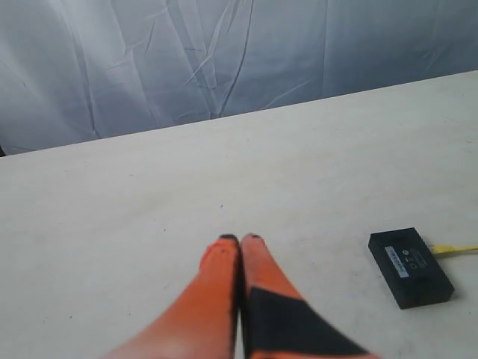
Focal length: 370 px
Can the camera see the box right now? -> Yes.
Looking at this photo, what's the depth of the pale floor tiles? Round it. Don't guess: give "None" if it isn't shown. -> None
